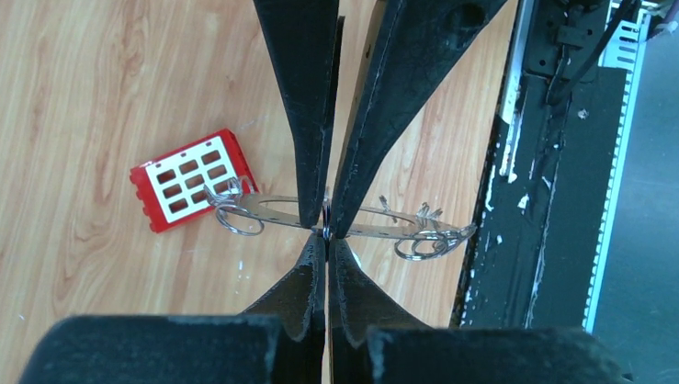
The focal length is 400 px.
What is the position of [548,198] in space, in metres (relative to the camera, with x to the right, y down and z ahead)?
(0.206, 0.007, 0.396)

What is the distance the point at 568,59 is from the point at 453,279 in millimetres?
244

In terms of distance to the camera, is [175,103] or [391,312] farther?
[175,103]

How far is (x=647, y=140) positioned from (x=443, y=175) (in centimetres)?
21.0

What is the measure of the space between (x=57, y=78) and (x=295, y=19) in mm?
416

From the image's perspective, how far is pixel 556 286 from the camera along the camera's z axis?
392mm

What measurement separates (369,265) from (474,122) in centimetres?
17.6

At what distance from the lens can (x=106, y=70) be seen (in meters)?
0.39

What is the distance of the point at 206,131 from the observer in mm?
388

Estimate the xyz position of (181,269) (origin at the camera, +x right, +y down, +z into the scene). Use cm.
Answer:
(-15.4, 7.6, 38.3)

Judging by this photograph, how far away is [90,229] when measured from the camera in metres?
0.38

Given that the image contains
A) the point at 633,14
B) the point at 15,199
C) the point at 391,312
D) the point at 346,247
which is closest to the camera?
the point at 391,312

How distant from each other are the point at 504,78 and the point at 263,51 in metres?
0.25

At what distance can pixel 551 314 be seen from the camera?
39.1 centimetres

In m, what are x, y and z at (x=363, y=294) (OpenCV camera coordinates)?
(0.005, 0.023, 0.091)

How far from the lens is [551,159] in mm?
397

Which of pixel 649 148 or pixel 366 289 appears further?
pixel 649 148

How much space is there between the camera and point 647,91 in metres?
0.40

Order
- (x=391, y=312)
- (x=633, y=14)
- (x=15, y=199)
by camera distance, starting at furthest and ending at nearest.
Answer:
(x=633, y=14) > (x=15, y=199) > (x=391, y=312)

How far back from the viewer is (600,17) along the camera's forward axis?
1.296ft

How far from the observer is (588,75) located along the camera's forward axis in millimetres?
396

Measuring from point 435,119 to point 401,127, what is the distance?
312 mm

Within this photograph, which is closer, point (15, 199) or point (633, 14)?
point (15, 199)
